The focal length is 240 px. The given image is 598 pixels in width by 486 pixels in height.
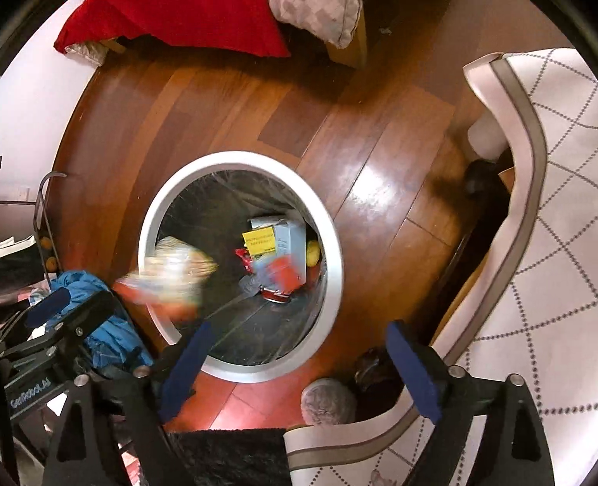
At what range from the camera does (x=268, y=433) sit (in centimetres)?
24.3

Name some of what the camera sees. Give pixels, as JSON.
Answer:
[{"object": "wrappers", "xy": [172, 276]}]

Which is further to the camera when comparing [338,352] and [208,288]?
[338,352]

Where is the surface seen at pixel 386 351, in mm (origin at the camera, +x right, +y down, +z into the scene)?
(175, 214, 421)

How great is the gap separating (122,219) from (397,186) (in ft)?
2.563

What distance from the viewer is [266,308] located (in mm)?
399

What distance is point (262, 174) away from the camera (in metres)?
0.223

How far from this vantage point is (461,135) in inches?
15.04

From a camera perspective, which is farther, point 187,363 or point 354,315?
point 354,315

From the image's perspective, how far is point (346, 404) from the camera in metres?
0.390

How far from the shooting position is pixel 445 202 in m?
0.398

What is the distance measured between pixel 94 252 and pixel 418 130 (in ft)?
3.590

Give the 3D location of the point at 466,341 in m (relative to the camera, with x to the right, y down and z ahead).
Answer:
(0.139, 0.079, 0.150)

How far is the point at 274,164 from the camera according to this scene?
206mm

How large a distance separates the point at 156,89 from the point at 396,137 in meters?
0.776

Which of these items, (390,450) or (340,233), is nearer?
(390,450)

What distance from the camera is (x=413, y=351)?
3.20 inches

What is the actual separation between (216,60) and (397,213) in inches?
26.02
